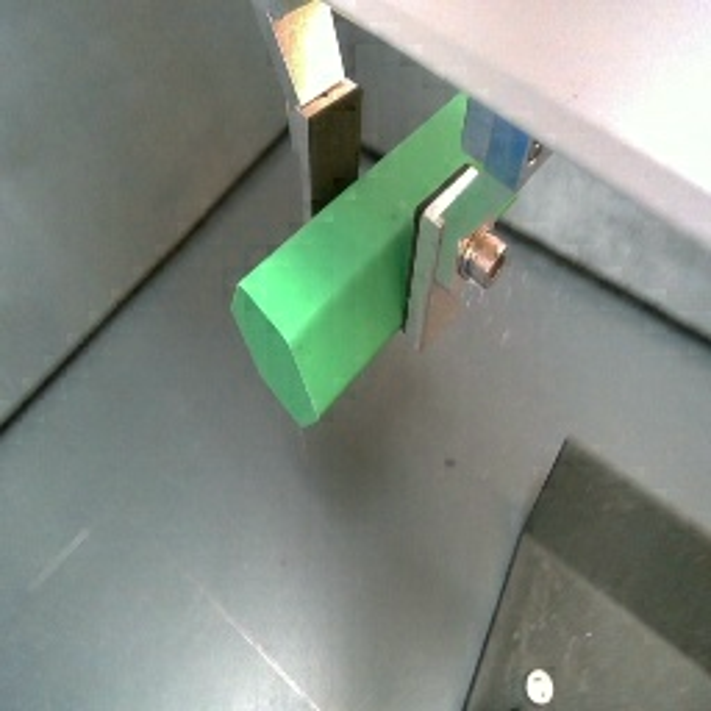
Measured from the camera, is the spot at (140, 426) farther than the spot at (40, 570)?
A) Yes B) No
Answer:
A
Please tell me the depth of the spot at (501, 667) as seen from the camera.
A) 184 mm B) 284 mm C) 119 mm
Answer:
A
How far from the camera would you say the spot at (23, 604) is?
A) 199 mm B) 140 mm
Answer:
A
Please report the distance between the lens and the spot at (329, 573).
A) 303 mm B) 207 mm
Answer:
B
What's the z-distance of the spot at (209, 573) from the camera?
A) 146 mm B) 206 mm
Answer:
B
the depth at the spot at (195, 684)?
A) 52 mm B) 98 mm C) 186 mm
Answer:
C
Measure the spot at (501, 667) to the spot at (209, 573), straight line.
A) 213 mm B) 530 mm C) 336 mm D) 135 mm
Answer:
D
